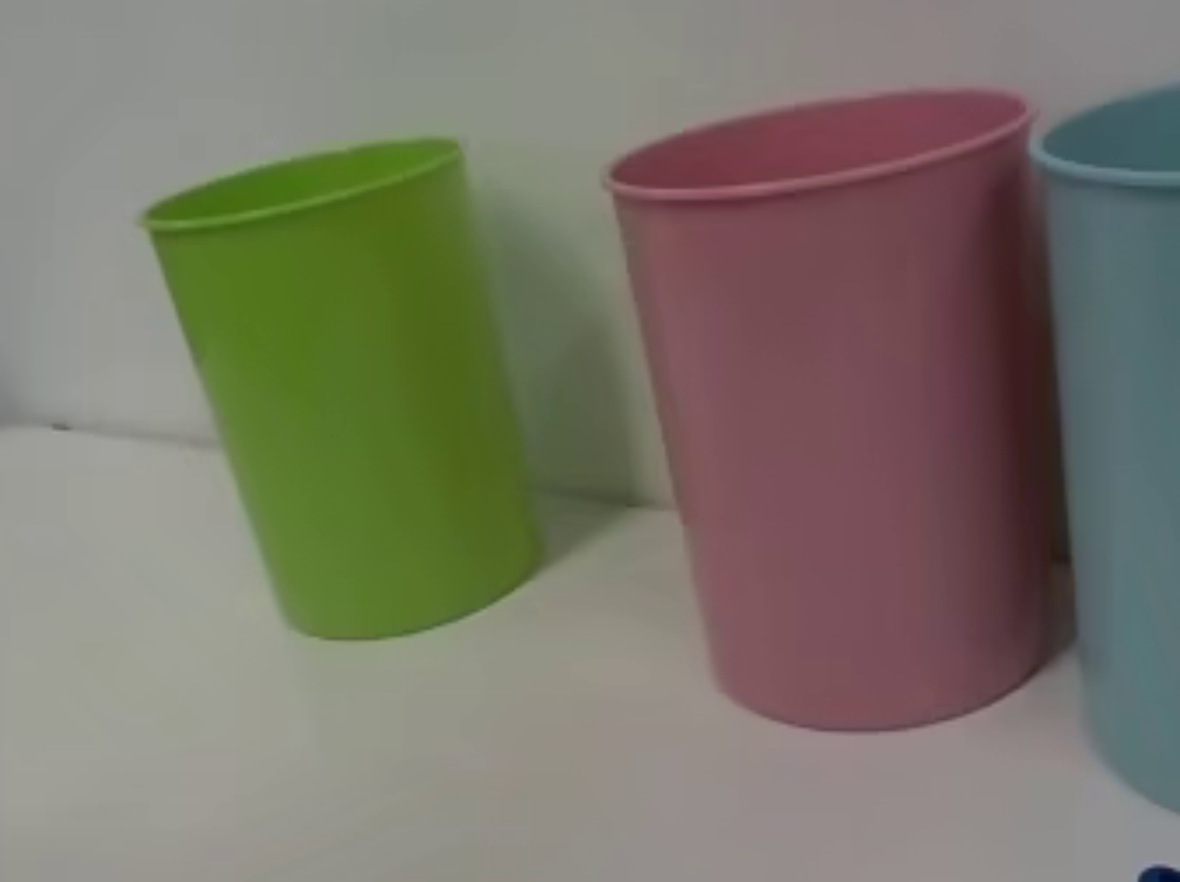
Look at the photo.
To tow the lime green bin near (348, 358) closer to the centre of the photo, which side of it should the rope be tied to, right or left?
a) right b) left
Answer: a
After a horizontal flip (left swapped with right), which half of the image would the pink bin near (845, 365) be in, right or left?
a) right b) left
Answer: b
